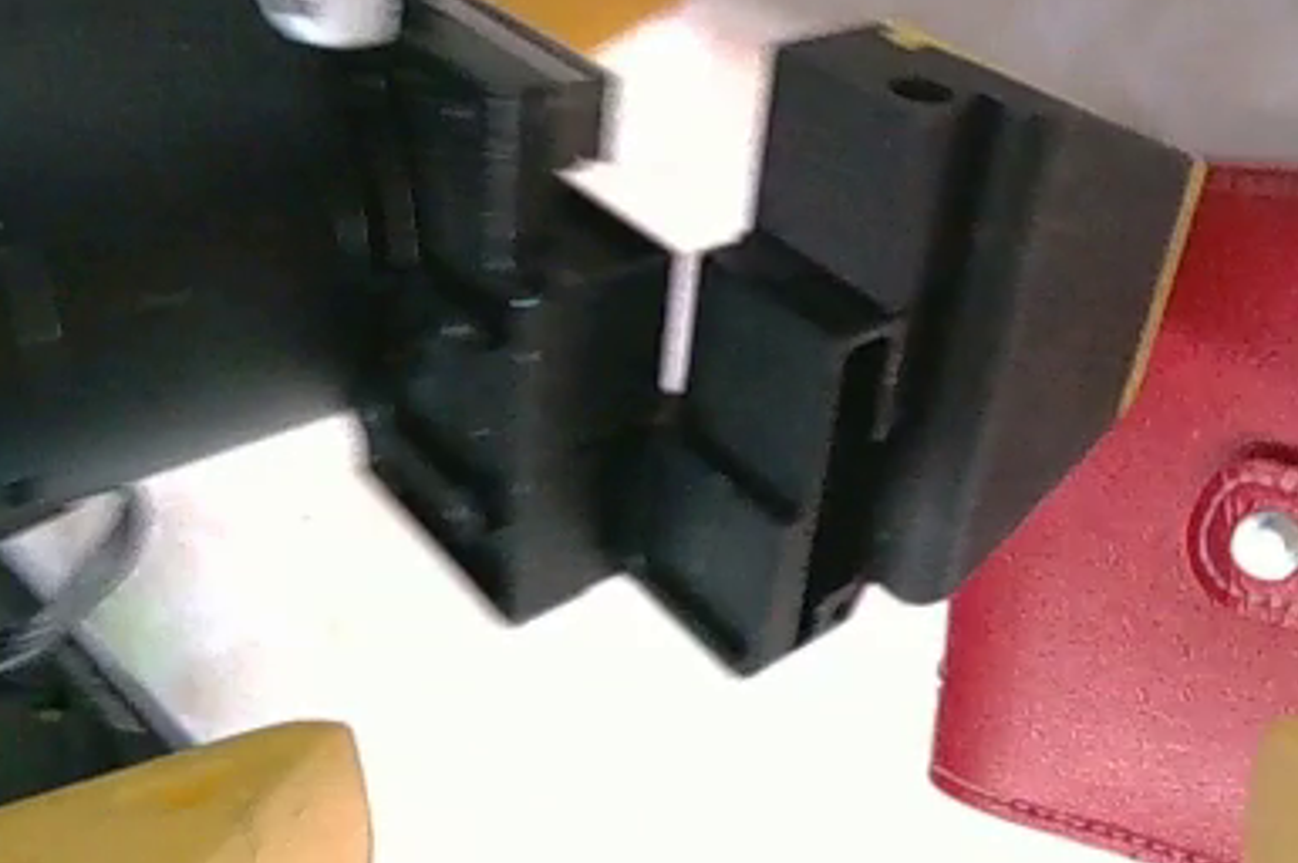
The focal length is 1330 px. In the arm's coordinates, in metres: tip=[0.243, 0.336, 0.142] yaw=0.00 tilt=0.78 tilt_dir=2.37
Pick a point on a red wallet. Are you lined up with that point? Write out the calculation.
Red wallet: at (1276, 541)
Going straight down, the gripper lands at: (1262, 577)
Offset right in the image ~ 0.001 m
Offset up in the image ~ 0.005 m
Image right, in the arm's axes = (cos(yaw), sin(yaw)) = (cos(0.00), sin(0.00)) = (1.000, 0.000)
Image up, in the arm's axes = (-sin(yaw), cos(yaw)) = (0.000, 1.000)
Move = offset right * image right + offset up * image up = 0.001 * (1.000, 0.000) + 0.005 * (0.000, 1.000) = (0.001, 0.005) m
Goal = tip + move = (0.243, 0.336) + (0.001, 0.005) = (0.244, 0.341) m
Distance to move = sqrt(0.001**2 + 0.005**2) = 0.005 m
Lined up (within 0.02 m)? 0.005 < 0.02, so yes
